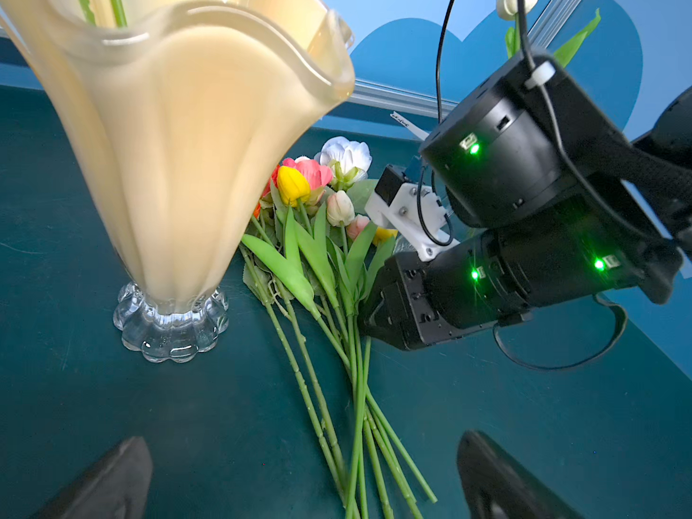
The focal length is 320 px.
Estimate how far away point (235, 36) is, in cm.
9.2
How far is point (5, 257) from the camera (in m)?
0.25
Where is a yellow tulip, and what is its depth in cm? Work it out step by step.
Position in the image: (293, 185)
Endpoints: (288, 167), (298, 201)
Span in the image = sqrt((298 - 288)^2 + (201 - 167)^2) = 35 px
Real span: about 3.5 cm
Depth = focal length * real span / span in the image = 320 * 3.5 / 35 = 32.0 cm
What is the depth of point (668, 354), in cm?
48.5
